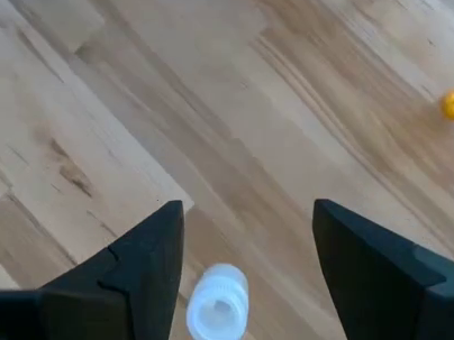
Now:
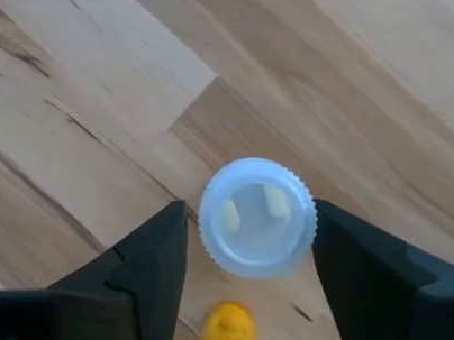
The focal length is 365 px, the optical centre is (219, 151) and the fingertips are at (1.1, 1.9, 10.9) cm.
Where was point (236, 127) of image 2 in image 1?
[210, 242]
